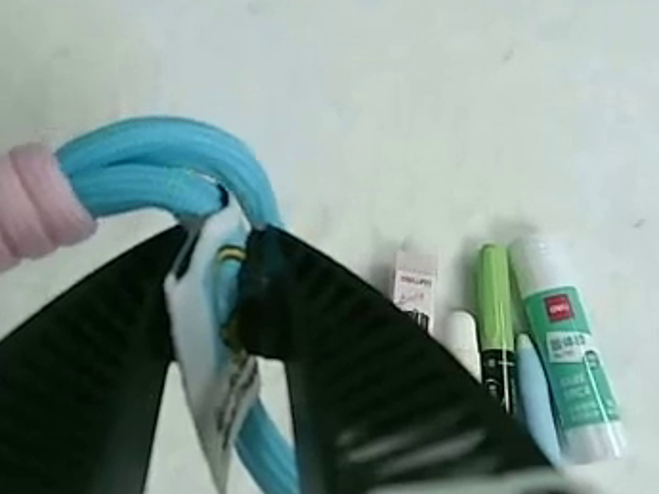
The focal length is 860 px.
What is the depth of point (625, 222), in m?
0.347
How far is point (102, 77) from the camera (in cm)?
36.2
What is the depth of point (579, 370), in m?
0.308
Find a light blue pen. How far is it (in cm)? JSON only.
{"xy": [533, 386], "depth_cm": 30.8}
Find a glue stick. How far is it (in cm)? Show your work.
Position in the image: (589, 416)
Endpoints: (536, 236), (600, 460)
Apparent span = √((600 − 536)² + (460 − 236)²) = 233 px
True span ≈ 8.2 cm
Depth = focal length × true span ÷ apparent span = 860 × 8.2 ÷ 233 = 30.3 cm
